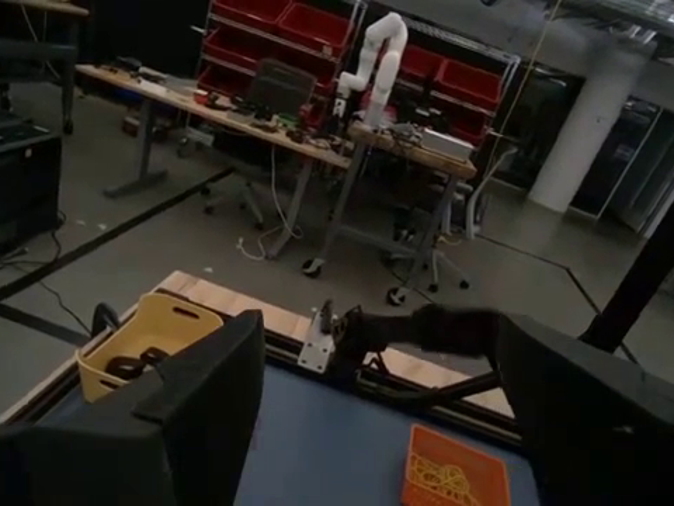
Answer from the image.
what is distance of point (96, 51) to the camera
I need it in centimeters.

372.9

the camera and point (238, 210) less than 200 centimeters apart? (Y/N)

N

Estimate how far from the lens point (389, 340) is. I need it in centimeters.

66.4

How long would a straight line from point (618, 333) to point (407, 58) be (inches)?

151.4

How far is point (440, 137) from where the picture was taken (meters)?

2.575

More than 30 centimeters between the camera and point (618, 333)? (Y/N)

Y

